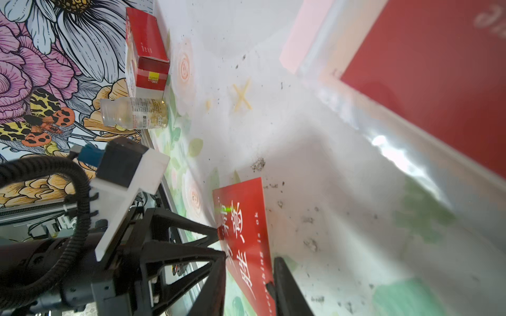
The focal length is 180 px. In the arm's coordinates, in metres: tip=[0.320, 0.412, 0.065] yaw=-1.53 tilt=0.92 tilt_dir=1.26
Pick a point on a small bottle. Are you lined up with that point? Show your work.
Small bottle: pixel (134, 113)
Where the gripper would land if it went straight down: (305, 232)
Offset right in the image ≈ -0.296 m
Offset up in the image ≈ 0.091 m
Image right, in the arm's axes = (cos(yaw), sin(yaw)) = (cos(-1.53), sin(-1.53)) = (0.041, -0.999)
Image up, in the arm's axes = (-sin(yaw), cos(yaw)) = (0.999, 0.041)
Move = offset right × image right + offset up × image up = -0.296 × (0.041, -0.999) + 0.091 × (0.999, 0.041) = (0.079, 0.299) m
New position = tip + move = (0.320, 0.412) + (0.079, 0.299) = (0.399, 0.711) m
Length of the move = √(0.079² + 0.299²) = 0.309 m
Lined up (within 0.02 m)? 0.309 ≥ 0.02, so no
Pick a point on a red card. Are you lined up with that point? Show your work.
Red card: pixel (234, 236)
Where the gripper would land if it went straight down: (305, 232)
Offset right in the image ≈ -0.072 m
Offset up in the image ≈ -0.032 m
Image right, in the arm's axes = (cos(yaw), sin(yaw)) = (cos(-1.53), sin(-1.53)) = (0.041, -0.999)
Image up, in the arm's axes = (-sin(yaw), cos(yaw)) = (0.999, 0.041)
Move = offset right × image right + offset up × image up = -0.072 × (0.041, -0.999) + (-0.032) × (0.999, 0.041) = (-0.035, 0.071) m
New position = tip + move = (0.320, 0.412) + (-0.035, 0.071) = (0.285, 0.483) m
Length of the move = √((-0.035)² + 0.071²) = 0.079 m
Lined up (within 0.02 m)? 0.079 ≥ 0.02, so no
